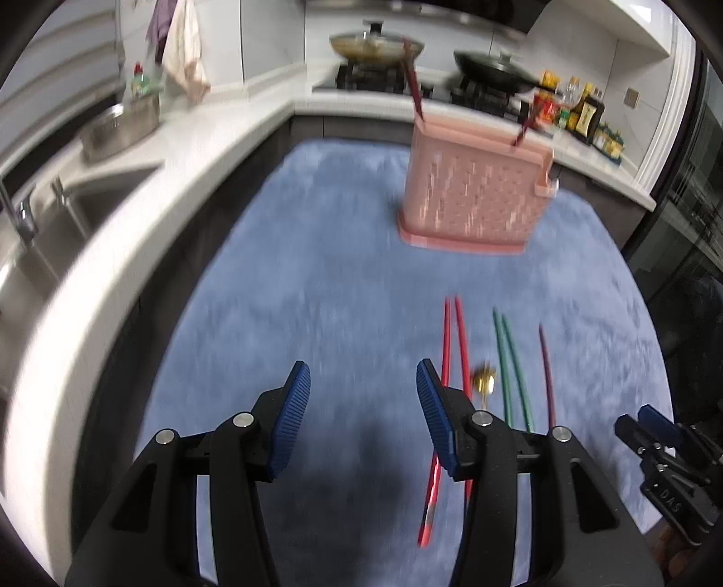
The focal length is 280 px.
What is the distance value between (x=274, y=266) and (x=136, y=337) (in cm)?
18.9

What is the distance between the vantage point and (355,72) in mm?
728

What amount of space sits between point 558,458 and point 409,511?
0.169 metres

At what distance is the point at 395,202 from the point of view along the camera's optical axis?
386mm

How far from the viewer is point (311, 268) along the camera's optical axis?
0.996ft

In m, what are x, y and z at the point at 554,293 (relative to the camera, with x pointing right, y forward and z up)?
(0.254, 0.304, -0.001)

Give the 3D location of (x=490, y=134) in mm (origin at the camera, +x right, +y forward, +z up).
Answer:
(154, 267, 189)

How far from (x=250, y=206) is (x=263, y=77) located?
0.576 meters

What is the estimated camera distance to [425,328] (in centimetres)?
26.6

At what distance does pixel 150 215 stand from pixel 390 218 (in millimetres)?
313

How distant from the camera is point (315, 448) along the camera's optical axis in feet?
0.640

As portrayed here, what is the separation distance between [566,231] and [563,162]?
0.403 m

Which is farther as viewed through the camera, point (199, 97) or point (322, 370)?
point (199, 97)

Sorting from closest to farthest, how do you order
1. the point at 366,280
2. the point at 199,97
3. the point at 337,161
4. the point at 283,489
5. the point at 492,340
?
the point at 283,489, the point at 492,340, the point at 366,280, the point at 337,161, the point at 199,97

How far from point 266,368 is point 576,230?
0.549 metres

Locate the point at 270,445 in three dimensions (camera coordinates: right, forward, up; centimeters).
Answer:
(-2.6, 6.8, -4.3)

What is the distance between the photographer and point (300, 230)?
0.340 meters

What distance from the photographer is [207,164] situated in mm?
333

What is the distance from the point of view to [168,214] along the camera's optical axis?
268 mm

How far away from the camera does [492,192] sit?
266mm

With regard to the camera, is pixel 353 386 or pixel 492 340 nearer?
pixel 353 386

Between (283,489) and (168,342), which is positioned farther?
(168,342)

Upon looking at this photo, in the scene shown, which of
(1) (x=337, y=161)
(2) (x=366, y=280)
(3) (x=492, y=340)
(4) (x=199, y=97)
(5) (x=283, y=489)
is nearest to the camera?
(5) (x=283, y=489)
